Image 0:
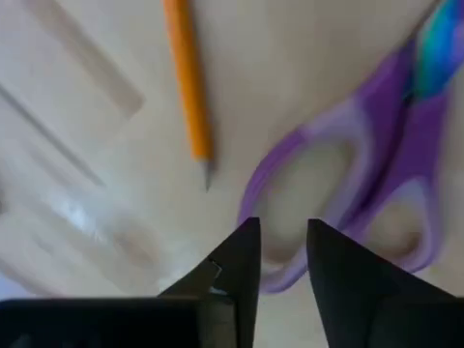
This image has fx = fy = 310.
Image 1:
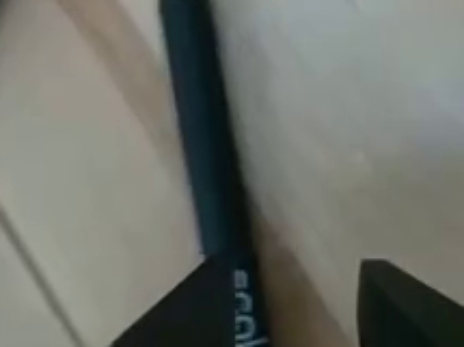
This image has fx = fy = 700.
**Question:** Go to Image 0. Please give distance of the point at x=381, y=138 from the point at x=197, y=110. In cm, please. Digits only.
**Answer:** 6.6

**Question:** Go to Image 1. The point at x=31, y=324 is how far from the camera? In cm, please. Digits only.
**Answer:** 13.9

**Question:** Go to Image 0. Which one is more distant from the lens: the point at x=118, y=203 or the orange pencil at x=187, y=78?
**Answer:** point at x=118, y=203

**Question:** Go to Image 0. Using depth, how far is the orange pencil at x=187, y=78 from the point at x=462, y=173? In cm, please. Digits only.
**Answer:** 10.6

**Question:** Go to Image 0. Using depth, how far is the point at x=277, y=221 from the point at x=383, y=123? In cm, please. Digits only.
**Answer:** 5.8

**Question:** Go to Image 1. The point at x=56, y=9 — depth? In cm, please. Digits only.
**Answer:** 14.2

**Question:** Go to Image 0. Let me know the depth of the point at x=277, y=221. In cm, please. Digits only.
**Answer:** 13.3

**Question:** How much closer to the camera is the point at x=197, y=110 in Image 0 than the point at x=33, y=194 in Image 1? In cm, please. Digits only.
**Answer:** 2.5

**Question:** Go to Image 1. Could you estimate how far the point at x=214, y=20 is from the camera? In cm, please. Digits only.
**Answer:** 13.3

